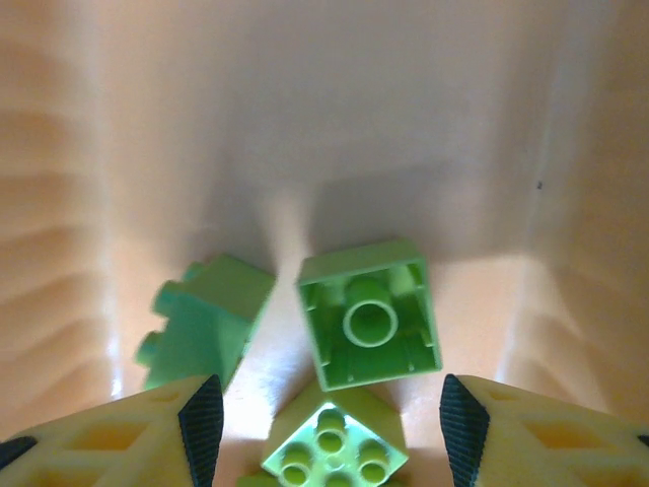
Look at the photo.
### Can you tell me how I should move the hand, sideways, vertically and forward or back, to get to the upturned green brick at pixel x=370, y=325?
To get to the upturned green brick at pixel x=370, y=325: 0.4 inches right, 0.3 inches up and 0.7 inches forward.

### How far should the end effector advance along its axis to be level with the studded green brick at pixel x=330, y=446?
Looks like 0.3 inches.

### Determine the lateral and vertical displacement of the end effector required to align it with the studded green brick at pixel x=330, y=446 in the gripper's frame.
Just 0.0 inches left and 1.1 inches down.

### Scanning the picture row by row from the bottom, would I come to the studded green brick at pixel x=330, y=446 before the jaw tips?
Yes.

